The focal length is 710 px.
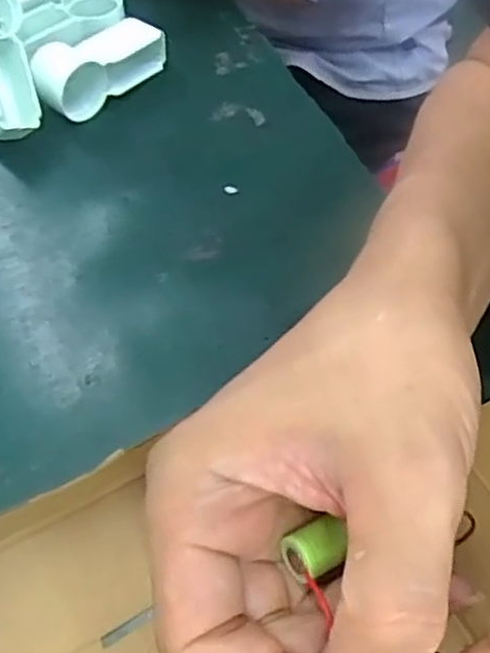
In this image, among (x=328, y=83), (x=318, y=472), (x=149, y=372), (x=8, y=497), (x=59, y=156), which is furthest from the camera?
(x=328, y=83)

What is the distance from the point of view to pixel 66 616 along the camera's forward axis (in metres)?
0.304

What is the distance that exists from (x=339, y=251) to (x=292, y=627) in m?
0.259

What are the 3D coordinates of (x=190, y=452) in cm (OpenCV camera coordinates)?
(-1.3, 3.1, 18.0)

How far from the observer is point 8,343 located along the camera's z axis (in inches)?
15.34

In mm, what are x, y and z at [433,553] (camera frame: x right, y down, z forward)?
(41, 50, 151)

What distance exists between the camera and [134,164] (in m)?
0.454

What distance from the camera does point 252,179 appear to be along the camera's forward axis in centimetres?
44.7

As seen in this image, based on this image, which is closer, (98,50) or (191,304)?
(191,304)

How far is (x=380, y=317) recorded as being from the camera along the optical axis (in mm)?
185

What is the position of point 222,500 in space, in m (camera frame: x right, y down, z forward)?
(-0.005, 0.042, 0.173)

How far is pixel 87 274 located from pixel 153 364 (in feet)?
0.233

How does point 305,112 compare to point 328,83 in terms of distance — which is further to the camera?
point 328,83

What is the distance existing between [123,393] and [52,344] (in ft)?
0.167

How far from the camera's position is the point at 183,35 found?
520 mm

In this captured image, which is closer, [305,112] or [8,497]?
[8,497]

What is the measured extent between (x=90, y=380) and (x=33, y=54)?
8.60 inches

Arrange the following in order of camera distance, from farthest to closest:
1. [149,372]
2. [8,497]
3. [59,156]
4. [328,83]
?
[328,83] > [59,156] > [149,372] > [8,497]

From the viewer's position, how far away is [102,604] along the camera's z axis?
30.7 centimetres

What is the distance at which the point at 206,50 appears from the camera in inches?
20.15

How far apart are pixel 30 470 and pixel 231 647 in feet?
0.652

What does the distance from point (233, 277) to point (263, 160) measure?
0.095 meters

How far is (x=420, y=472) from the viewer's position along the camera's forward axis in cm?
15.8
